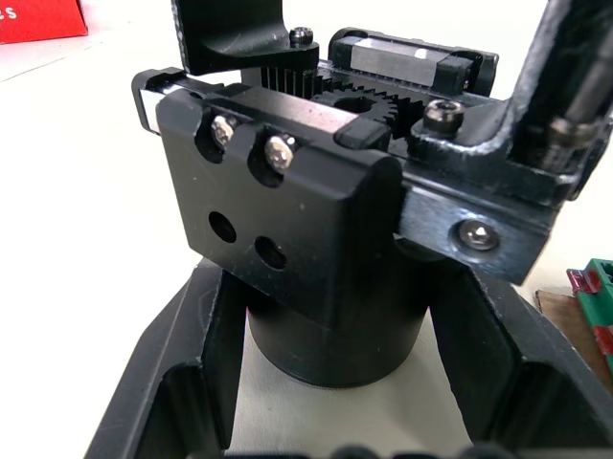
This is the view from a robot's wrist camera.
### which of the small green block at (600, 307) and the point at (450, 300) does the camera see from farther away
The small green block at (600, 307).

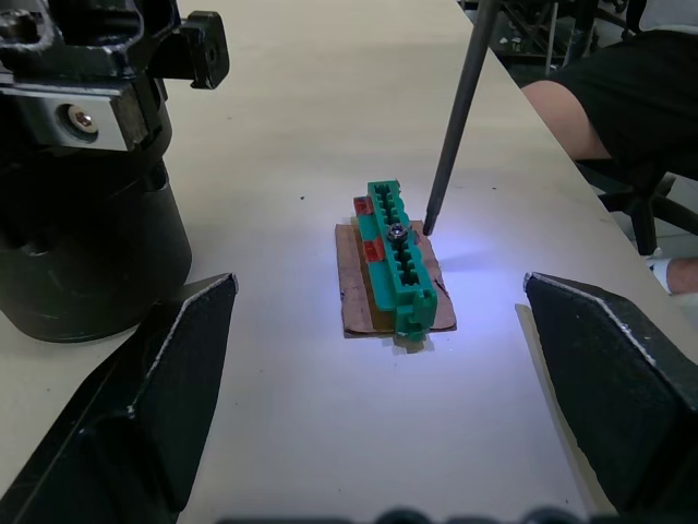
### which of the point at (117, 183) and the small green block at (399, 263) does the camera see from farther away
The small green block at (399, 263).

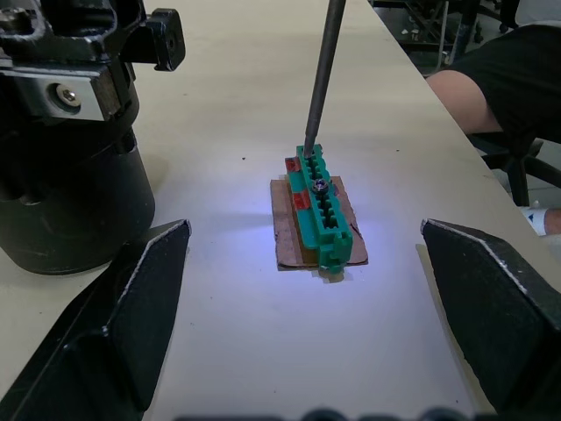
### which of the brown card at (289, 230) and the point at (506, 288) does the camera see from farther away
The brown card at (289, 230).

